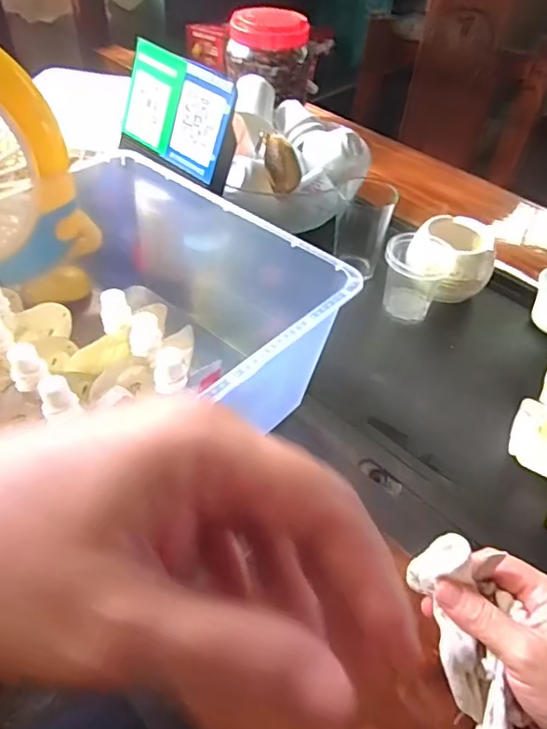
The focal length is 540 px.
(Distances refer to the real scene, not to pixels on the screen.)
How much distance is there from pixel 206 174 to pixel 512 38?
2.168 metres

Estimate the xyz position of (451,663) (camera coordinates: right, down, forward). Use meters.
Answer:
(0.105, 0.176, 0.316)

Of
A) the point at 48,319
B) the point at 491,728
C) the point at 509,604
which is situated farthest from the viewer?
the point at 48,319

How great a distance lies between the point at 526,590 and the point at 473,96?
47.63 inches

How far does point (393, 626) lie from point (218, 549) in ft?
0.164

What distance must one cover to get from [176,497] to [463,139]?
1.381 metres

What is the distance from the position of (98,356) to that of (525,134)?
1235 millimetres

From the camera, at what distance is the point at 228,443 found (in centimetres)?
13.3

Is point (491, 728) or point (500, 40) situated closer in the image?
point (491, 728)

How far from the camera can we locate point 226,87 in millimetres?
497

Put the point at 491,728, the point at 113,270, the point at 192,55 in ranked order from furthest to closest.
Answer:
1. the point at 192,55
2. the point at 113,270
3. the point at 491,728

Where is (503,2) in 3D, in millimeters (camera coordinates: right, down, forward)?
(475, -748, 1109)

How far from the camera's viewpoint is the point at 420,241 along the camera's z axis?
0.629 meters

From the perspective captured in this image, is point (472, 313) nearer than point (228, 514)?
No

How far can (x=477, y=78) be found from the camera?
119.8cm

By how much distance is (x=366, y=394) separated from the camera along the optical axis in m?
0.548

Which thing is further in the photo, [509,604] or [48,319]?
[48,319]

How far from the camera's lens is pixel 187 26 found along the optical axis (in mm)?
1435

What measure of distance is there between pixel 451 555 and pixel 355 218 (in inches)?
16.86

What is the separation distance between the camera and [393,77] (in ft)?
4.090

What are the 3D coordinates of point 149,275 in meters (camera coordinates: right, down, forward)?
(-0.143, -0.102, 0.619)

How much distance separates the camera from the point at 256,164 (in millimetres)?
618

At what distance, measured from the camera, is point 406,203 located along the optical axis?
78.7 centimetres
